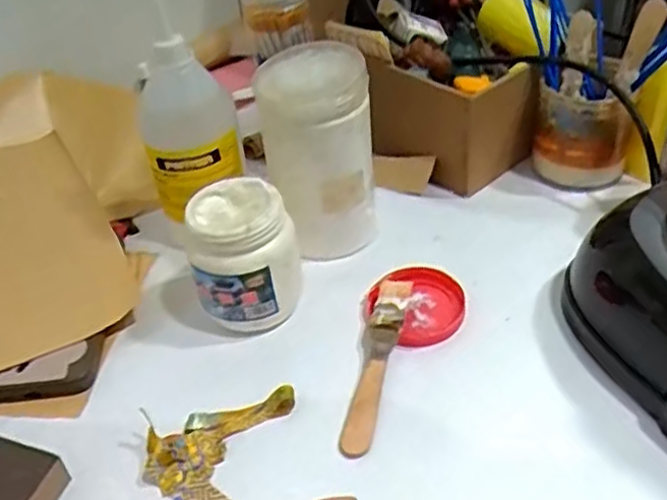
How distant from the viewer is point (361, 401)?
0.450 metres

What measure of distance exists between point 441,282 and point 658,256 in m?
0.159

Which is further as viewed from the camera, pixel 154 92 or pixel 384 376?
pixel 154 92

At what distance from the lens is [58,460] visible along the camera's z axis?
41.9cm

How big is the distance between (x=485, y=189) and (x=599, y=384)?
22.9 centimetres

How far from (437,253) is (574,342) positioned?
5.16 inches

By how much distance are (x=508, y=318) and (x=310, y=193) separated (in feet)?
0.579

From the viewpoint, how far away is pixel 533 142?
2.073ft

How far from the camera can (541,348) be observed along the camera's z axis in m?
0.472

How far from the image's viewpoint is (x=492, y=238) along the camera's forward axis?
1.860 feet

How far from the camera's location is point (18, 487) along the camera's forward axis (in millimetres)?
405

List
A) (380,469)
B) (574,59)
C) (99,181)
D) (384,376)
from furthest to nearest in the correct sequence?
(99,181) → (574,59) → (384,376) → (380,469)

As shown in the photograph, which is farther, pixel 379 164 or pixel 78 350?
pixel 379 164

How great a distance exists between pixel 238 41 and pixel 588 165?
41.3cm

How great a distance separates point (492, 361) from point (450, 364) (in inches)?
1.11

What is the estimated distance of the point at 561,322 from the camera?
1.596 ft

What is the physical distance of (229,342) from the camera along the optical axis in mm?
503

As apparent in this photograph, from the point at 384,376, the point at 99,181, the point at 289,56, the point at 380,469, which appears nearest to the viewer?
the point at 380,469

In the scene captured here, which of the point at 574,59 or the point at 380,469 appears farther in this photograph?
the point at 574,59

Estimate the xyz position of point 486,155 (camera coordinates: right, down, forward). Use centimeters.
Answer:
(13.3, -8.2, 60.3)

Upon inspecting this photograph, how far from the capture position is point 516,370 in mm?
459

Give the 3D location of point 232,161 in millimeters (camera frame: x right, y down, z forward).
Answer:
(-80, -71, 551)

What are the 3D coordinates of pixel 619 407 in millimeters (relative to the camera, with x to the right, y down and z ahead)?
(178, 98, 432)
